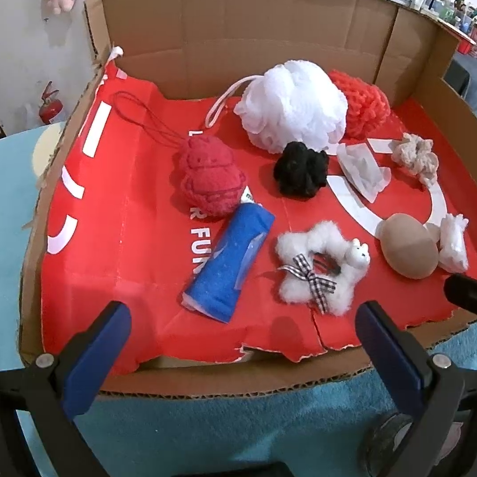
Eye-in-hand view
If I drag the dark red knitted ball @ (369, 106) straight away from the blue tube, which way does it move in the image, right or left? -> right
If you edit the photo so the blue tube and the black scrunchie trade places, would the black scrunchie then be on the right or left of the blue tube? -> left
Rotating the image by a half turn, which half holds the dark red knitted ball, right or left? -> left
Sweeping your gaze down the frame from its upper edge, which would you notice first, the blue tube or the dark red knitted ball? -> the dark red knitted ball
